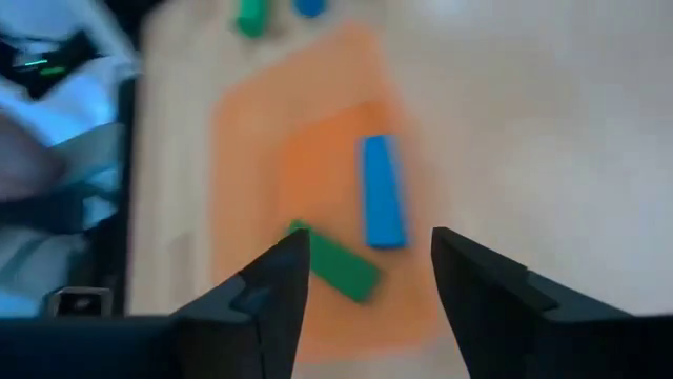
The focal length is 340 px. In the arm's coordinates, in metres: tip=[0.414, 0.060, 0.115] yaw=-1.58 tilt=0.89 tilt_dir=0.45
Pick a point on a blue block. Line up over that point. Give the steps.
Blue block: at (382, 194)
Spot straight below the gripper: (446, 286)
Gap right in the picture ≈ -0.030 m
Gap up in the picture ≈ 0.058 m
Picture right, in the arm's axes = (cos(yaw), sin(yaw)) = (cos(-1.58), sin(-1.58)) = (-0.009, -1.000)
Picture up, in the arm's axes = (-sin(yaw), cos(yaw)) = (1.000, -0.009)
Move = gap right × picture right + gap up × picture up = -0.030 × (-0.009, -1.000) + 0.058 × (1.000, -0.009) = (0.058, 0.029) m
Goal = tip + move = (0.414, 0.060) + (0.058, 0.029) = (0.472, 0.089) m
Length of the move = √(0.058² + 0.029²) = 0.065 m
Lined up already (within 0.02 m)? 0.065 ≥ 0.02, so no
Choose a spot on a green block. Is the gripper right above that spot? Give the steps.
Green block: at (349, 273)
Spot straight below the gripper: (446, 286)
Gap right in the picture ≈ -0.059 m
Gap up in the picture ≈ 0.011 m
Picture right, in the arm's axes = (cos(yaw), sin(yaw)) = (cos(-1.58), sin(-1.58)) = (-0.009, -1.000)
Picture up, in the arm's axes = (-sin(yaw), cos(yaw)) = (1.000, -0.009)
Move = gap right × picture right + gap up × picture up = -0.059 × (-0.009, -1.000) + 0.011 × (1.000, -0.009) = (0.012, 0.059) m
Goal = tip + move = (0.414, 0.060) + (0.012, 0.059) = (0.426, 0.119) m
Length of the move = √(0.012² + 0.059²) = 0.060 m
Lined up (within 0.02 m)? 0.060 ≥ 0.02, so no
